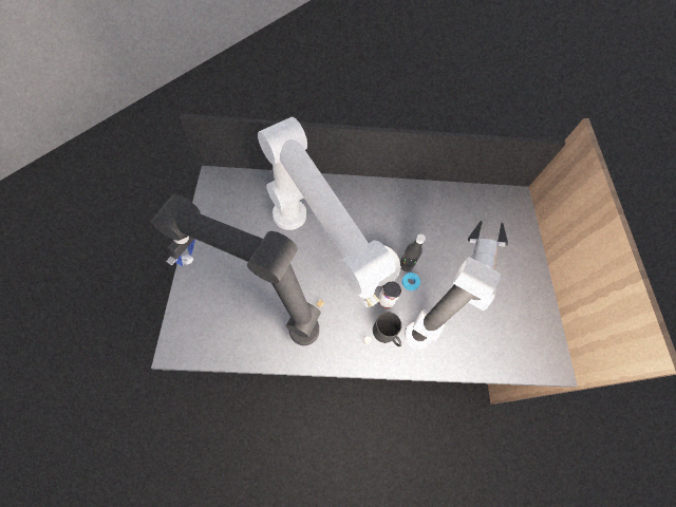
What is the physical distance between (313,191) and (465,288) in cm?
49.6

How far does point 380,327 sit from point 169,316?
78.3cm

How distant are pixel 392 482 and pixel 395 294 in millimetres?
1084

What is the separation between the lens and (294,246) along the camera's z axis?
84.8 cm

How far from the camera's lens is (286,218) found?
4.942 feet

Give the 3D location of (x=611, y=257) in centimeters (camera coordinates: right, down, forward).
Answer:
(89.9, 1.2, 120.3)

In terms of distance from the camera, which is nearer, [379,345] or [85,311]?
[379,345]

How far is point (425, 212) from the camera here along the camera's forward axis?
161.6 centimetres

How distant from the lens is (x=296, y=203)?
1.440 m

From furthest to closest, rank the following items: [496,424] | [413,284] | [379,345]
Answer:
[496,424] > [413,284] > [379,345]

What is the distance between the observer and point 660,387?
81.39 inches

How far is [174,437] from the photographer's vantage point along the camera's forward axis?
1.813m

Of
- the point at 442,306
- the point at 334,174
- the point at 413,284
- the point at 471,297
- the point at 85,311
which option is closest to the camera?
the point at 471,297

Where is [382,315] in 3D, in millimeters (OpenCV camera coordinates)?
(163, 224, 1325)

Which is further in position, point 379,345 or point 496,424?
point 496,424

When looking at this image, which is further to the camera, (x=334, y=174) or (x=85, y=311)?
(x=85, y=311)

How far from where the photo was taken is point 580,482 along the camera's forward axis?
183.4 centimetres

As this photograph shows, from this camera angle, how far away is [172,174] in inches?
98.71

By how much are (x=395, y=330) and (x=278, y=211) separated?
676mm

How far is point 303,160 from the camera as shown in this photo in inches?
42.96

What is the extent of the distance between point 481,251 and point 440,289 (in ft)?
1.282

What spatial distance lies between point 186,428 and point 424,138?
177.4 cm

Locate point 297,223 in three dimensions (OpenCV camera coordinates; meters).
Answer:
(-0.168, -0.125, 1.513)
